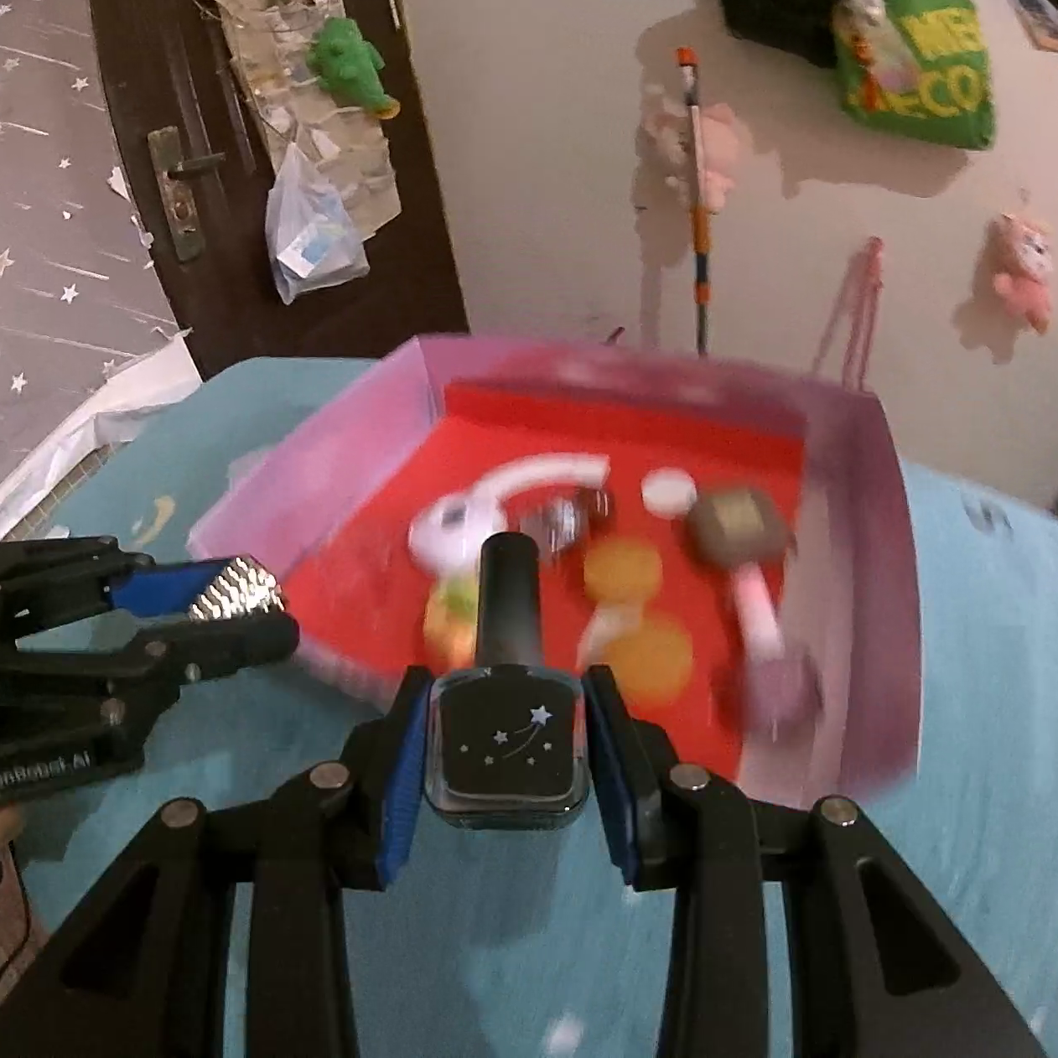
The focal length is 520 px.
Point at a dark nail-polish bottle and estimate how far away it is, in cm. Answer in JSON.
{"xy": [510, 723], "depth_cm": 10.1}
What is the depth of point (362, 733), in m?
0.090
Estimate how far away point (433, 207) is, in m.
1.088
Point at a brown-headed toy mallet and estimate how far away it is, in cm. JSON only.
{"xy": [740, 526], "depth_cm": 22.8}
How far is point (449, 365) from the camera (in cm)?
34.2
